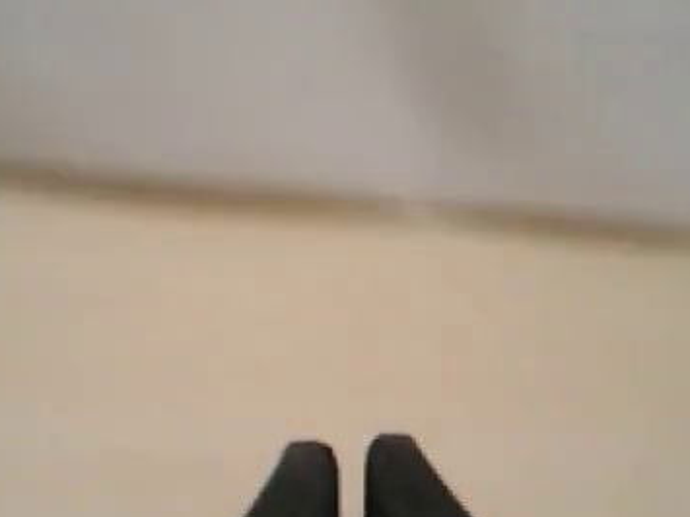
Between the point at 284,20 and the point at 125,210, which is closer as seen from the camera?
the point at 284,20

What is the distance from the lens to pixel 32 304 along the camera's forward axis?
1.590 feet

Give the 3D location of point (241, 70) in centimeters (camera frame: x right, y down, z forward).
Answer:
(-5.2, -9.5, 48.9)

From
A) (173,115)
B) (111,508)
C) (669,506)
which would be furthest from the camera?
(173,115)

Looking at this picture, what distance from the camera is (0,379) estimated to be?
447mm

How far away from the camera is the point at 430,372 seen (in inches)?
19.41

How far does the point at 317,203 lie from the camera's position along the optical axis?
557 mm

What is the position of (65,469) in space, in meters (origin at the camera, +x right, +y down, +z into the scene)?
(-0.123, 0.093, 0.417)

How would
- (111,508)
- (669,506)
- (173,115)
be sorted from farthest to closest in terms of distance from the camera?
1. (173,115)
2. (669,506)
3. (111,508)

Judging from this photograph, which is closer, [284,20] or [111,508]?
[111,508]

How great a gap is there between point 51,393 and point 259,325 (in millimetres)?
111

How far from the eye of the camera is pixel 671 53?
1.570 feet

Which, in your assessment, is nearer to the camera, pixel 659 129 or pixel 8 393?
pixel 8 393

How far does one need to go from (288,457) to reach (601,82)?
16.55 inches

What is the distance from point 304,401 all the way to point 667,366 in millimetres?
203

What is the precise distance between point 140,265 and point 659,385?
284mm

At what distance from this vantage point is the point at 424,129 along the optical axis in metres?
0.516

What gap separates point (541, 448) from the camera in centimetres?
46.9

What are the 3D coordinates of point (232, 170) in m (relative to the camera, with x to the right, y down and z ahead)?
(-0.064, -0.050, 0.539)

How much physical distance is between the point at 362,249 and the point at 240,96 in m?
0.116

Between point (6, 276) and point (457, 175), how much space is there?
25.0 cm

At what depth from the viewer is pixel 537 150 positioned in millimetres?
527

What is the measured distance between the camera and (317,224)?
0.565 meters
